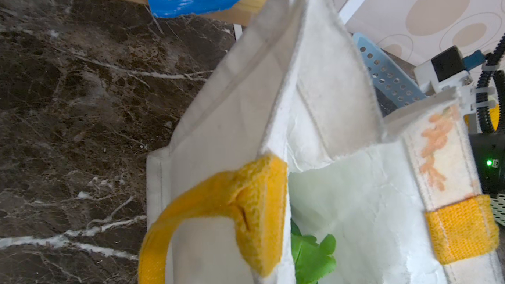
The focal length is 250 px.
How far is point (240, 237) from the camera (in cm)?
7.7
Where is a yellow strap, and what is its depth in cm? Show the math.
Position in the image: (463, 228)
Opposite edges: (456, 203), (471, 257)
Apparent span = sqrt((471 - 456)^2 + (257 - 203)^2) = 56 px
Actual span: about 4.1 cm
Depth = focal length * actual span / apparent span = 250 * 4.1 / 56 = 18.3 cm
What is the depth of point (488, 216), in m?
0.175
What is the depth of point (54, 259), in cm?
21.2
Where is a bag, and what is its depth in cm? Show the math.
Position in the image: (382, 187)
Opposite edges: (147, 172), (475, 171)
Apparent span = sqrt((475 - 147)^2 + (172 - 171)^2) = 328 px
Actual span: about 28.6 cm
Depth = focal length * actual span / apparent span = 250 * 28.6 / 328 = 21.8 cm
